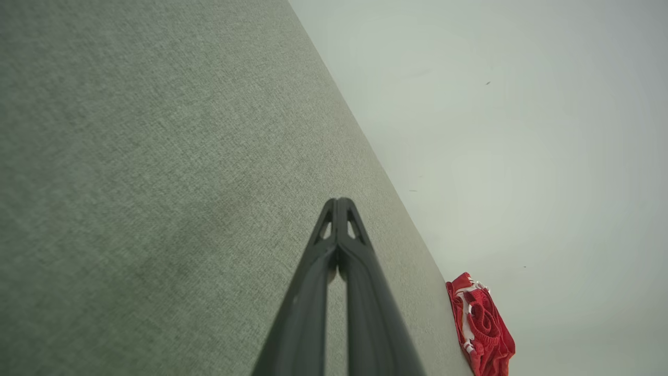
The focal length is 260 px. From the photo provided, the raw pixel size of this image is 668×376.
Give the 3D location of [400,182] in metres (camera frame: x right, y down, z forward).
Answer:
(0.172, 0.001, 0.636)

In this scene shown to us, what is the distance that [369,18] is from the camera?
0.464 m

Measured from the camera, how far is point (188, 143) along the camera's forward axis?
0.455ft

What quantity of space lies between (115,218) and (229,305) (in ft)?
0.219

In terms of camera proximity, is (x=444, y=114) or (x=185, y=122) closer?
(x=185, y=122)

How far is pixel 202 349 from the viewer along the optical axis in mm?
112

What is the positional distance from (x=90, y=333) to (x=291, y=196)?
5.05 inches

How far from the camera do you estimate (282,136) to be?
0.210 metres

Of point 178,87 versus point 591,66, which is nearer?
point 178,87

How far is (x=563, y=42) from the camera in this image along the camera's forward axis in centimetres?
42.0

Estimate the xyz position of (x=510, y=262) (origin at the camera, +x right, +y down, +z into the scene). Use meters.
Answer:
(0.495, 0.222, 0.681)

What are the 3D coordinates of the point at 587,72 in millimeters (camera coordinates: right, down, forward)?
(472, -202, 434)

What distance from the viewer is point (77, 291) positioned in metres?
0.086

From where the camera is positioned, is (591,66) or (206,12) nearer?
(206,12)

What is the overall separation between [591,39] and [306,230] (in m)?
0.600

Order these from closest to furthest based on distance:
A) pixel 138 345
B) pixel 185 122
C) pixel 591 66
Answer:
1. pixel 138 345
2. pixel 185 122
3. pixel 591 66

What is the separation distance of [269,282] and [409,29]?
49.7 cm

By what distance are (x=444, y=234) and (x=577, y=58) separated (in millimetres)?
472

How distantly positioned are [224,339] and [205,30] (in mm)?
203

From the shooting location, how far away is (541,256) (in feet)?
2.136

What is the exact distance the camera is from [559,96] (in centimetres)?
46.4

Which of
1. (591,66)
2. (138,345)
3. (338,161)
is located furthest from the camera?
(591,66)

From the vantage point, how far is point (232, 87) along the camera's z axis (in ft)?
0.601
